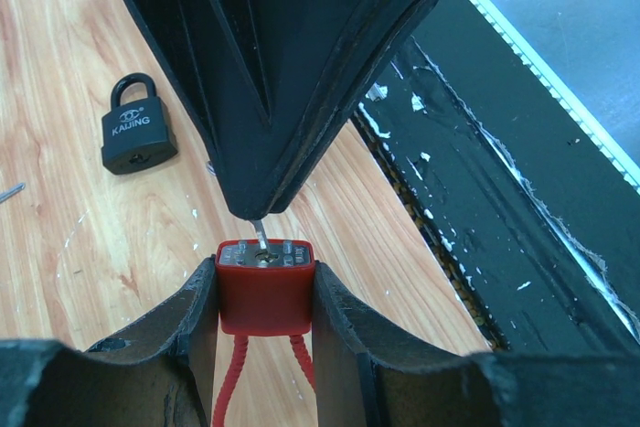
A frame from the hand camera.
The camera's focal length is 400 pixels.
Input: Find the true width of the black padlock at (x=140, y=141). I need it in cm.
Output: 5.3
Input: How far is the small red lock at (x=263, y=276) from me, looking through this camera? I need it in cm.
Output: 12.8
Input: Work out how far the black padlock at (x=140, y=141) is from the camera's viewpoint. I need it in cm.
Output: 29.8
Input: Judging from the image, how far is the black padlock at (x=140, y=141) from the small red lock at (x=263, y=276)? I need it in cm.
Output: 21.1
